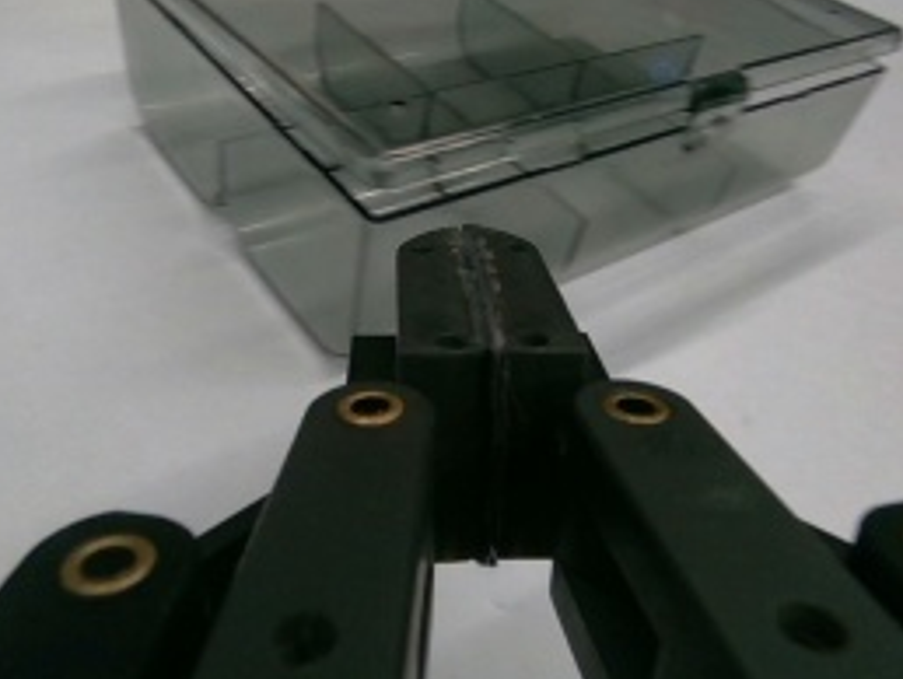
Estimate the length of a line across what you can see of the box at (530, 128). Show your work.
Actual size ≈ 20.6 cm
Edge pixels: (159, 145), (855, 114)
Size in pixels = √((855 − 159)² + (145 − 114)²) = 697 px
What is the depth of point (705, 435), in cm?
7.3
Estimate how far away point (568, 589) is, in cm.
8.4
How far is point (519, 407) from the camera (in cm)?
8.5
